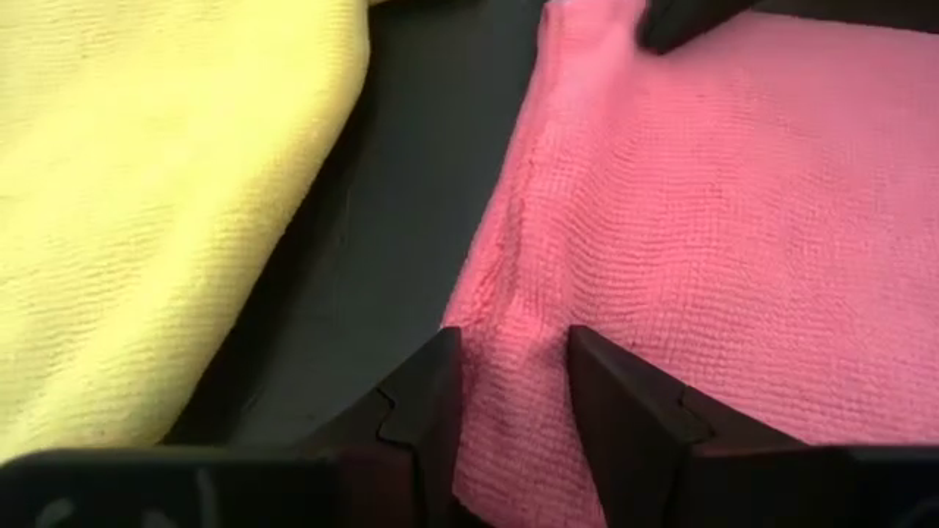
Hit the yellow towel @ [178, 100] sideways toward the farthest side edge of the frame. Which way is that, left or right?
right

Which side edge, right or left, could the yellow towel @ [178, 100] reach with the shorter sideways trip?
left

If someone looks at a mirrored copy of this photo, which side, right or left, should they search for the pink cloth @ [712, 220]?
left

